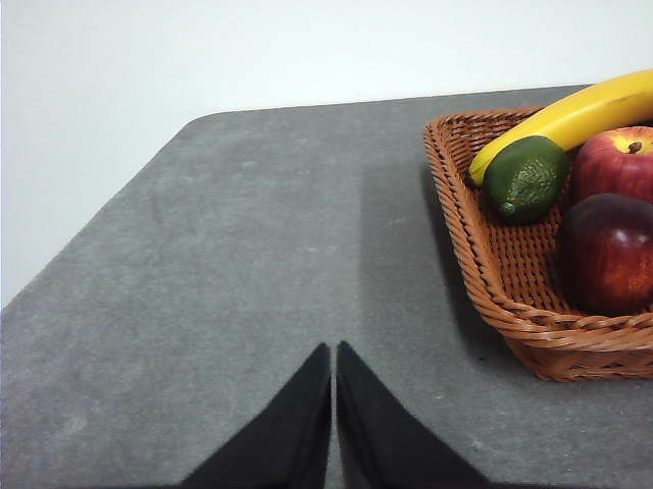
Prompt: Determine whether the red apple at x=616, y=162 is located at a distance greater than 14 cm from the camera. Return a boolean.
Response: True

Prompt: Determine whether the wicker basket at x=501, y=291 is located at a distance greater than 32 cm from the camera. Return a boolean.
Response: False

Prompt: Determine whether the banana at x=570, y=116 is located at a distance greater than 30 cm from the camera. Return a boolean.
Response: True

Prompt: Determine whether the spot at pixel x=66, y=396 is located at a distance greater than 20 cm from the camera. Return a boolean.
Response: True

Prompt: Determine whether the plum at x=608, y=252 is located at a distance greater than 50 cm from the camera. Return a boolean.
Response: False

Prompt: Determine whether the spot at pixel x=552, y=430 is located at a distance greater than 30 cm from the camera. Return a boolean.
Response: False

